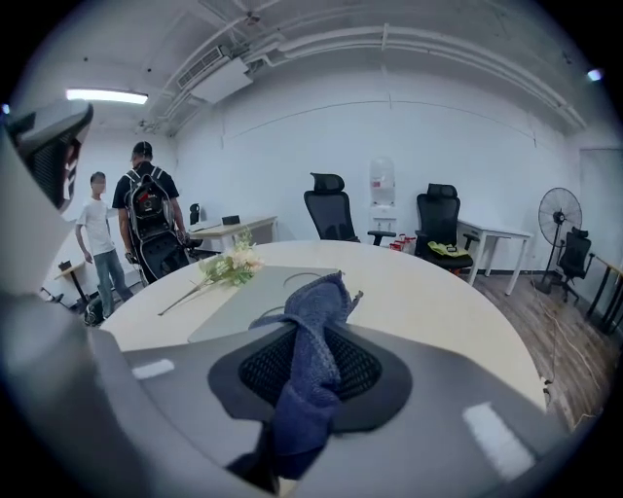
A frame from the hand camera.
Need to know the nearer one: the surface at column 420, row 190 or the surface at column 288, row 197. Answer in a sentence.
Of the surface at column 420, row 190 and the surface at column 288, row 197, the lower depth value goes to the surface at column 420, row 190.
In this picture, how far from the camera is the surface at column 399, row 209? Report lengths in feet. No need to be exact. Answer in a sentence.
From the viewpoint of this photo, the surface at column 399, row 209 is 5 ft away.
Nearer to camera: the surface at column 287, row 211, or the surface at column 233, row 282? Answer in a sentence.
When the surface at column 287, row 211 and the surface at column 233, row 282 are compared by distance to the camera, the closer is the surface at column 233, row 282.
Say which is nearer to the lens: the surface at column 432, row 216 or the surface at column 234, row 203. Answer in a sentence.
Of the surface at column 234, row 203 and the surface at column 432, row 216, the one nearer the lens is the surface at column 432, row 216.
